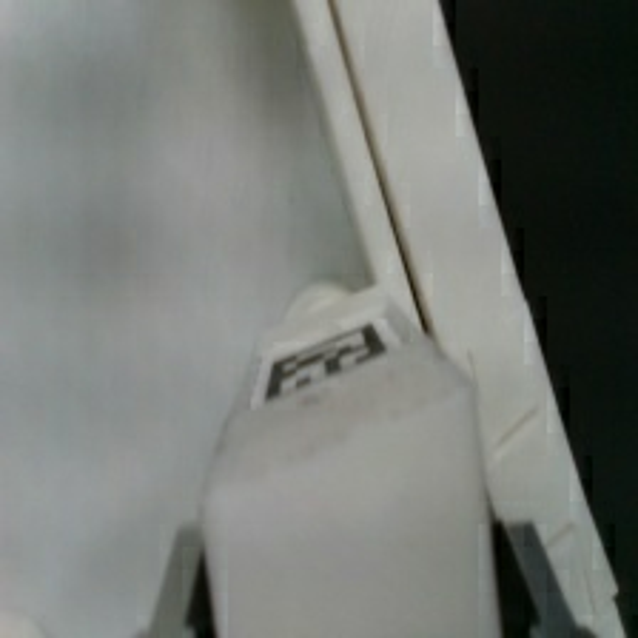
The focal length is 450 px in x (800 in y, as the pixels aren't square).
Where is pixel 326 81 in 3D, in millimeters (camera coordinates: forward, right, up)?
(103, 1, 30)

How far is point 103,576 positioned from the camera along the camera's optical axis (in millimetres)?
149

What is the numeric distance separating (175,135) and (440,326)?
3.27 inches

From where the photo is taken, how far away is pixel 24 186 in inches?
5.40

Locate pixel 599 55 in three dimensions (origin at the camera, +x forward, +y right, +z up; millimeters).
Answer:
(129, 79, 42)

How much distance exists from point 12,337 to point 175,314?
0.052 meters

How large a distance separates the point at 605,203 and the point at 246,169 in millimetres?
107

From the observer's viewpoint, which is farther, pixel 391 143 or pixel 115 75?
pixel 115 75

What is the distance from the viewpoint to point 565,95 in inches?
5.15

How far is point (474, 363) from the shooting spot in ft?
0.352

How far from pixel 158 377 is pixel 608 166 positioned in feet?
0.461

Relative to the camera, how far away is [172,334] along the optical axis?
0.140m

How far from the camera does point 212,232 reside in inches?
5.39

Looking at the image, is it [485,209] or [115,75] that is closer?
[485,209]

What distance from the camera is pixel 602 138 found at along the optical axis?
0.432ft

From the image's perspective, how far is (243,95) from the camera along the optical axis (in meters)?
0.133

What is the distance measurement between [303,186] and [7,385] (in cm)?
10.1

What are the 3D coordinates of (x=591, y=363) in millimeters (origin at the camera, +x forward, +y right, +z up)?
(138, 82, -8)

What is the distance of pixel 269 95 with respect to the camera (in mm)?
132

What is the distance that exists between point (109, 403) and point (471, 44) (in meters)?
0.126

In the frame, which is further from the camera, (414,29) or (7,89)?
(7,89)
